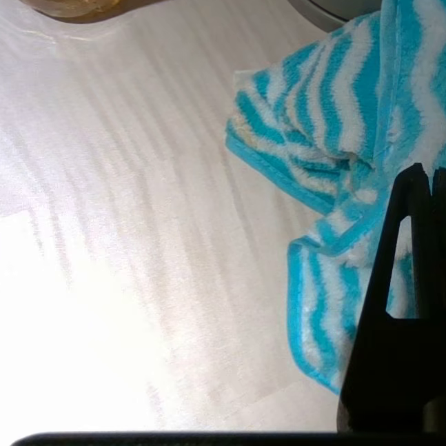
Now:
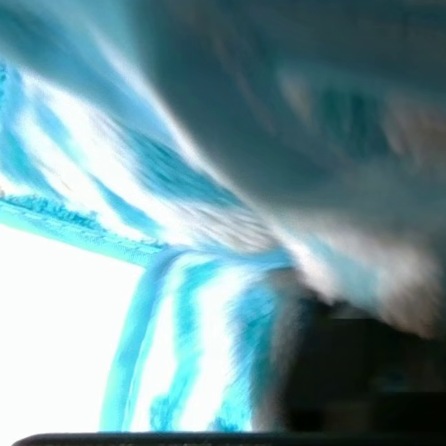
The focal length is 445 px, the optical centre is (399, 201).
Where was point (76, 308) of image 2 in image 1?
[232, 243]
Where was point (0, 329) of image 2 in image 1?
[179, 248]
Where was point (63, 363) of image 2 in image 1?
[212, 278]
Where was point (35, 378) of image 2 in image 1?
[190, 285]
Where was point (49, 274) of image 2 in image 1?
[222, 219]
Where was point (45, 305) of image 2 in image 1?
[213, 238]
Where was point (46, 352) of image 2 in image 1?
[203, 268]
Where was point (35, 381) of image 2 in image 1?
[190, 287]
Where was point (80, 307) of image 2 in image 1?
[234, 243]
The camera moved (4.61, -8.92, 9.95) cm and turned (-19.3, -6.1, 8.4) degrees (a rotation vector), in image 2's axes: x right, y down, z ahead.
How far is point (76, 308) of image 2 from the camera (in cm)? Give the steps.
Match in image 1: (232, 243)
Lens distortion: too large to triangulate
Depth ≈ 15.8 cm
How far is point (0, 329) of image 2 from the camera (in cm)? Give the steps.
Match in image 1: (179, 248)
Lens distortion: too large to triangulate
Depth ≈ 15.8 cm
